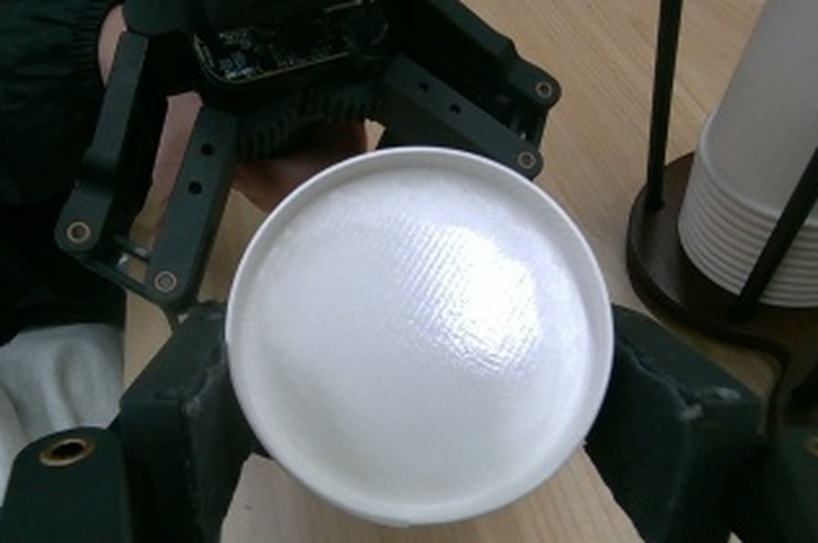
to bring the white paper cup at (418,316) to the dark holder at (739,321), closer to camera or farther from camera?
farther

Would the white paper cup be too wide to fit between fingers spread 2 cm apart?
yes

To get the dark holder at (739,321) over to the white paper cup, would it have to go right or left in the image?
left

